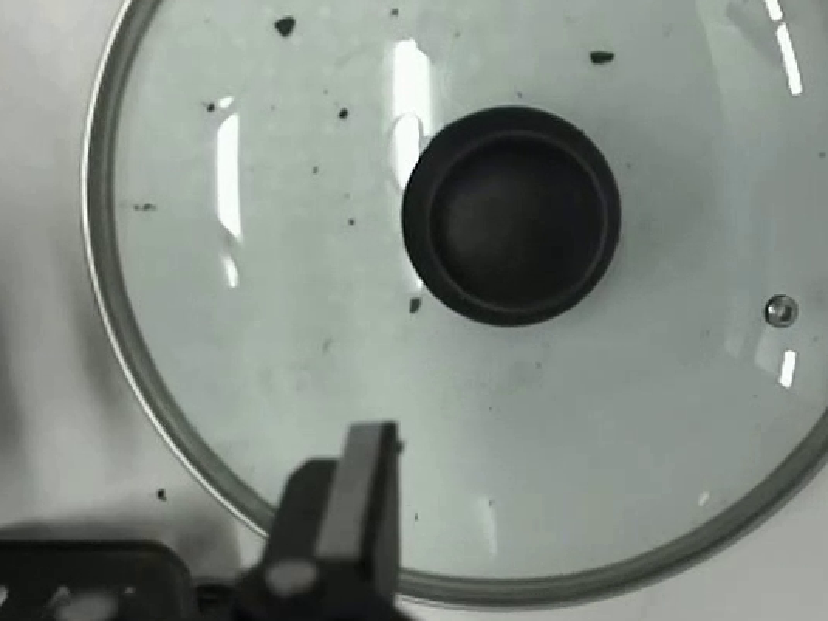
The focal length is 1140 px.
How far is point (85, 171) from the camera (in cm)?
33.0
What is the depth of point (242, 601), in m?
0.11
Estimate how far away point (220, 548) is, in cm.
35.7
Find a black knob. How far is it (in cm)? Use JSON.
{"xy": [513, 195], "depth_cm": 28.6}
